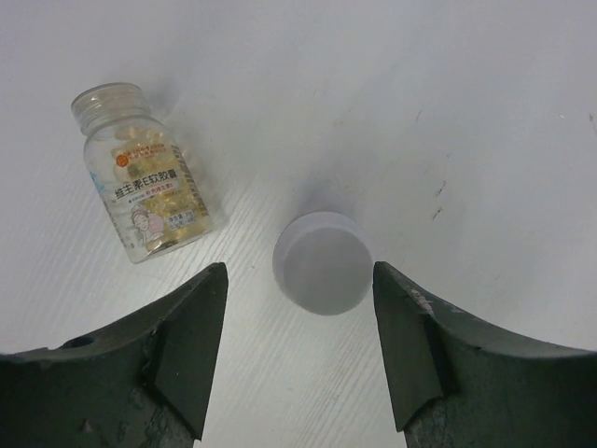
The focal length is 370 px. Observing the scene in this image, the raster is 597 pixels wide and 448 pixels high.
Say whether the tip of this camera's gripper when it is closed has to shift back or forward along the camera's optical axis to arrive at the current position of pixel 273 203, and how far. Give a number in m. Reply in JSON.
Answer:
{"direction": "forward", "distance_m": 0.087}

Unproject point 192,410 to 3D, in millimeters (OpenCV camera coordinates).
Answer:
(-31, 52, 101)

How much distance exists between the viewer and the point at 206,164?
23.5 cm

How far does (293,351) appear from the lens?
24.0 centimetres

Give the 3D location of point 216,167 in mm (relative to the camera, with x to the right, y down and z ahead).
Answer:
(-56, -36, 235)

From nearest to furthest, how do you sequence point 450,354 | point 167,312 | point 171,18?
point 450,354, point 167,312, point 171,18

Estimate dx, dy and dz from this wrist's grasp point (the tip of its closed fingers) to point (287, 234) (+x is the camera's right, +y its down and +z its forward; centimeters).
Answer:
(-0.5, -1.4, 1.2)

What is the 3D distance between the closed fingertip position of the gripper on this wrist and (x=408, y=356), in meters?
0.062

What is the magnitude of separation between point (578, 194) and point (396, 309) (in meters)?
0.210

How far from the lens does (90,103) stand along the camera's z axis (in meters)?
0.193

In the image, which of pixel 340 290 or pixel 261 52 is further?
pixel 261 52

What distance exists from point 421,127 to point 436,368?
0.629 feet

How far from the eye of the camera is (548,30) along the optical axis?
23.7 centimetres

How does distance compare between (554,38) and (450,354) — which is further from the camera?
(554,38)

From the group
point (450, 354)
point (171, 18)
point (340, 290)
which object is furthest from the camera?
point (171, 18)

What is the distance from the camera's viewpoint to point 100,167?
19.2 cm

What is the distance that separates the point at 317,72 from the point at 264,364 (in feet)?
0.637

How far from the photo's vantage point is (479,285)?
0.242m

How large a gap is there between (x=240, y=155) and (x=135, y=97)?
6.8 centimetres

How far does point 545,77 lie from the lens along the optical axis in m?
0.238

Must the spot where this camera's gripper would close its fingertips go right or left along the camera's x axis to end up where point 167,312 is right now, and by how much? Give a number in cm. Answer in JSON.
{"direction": "left", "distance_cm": 3.3}

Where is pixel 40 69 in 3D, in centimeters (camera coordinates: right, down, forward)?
(-16.9, -9.8, 23.0)

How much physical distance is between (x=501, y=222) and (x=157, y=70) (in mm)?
246

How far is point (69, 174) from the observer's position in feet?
0.764

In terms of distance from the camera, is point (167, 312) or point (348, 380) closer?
point (167, 312)

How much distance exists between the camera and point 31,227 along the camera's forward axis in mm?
234

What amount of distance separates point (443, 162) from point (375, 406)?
169mm
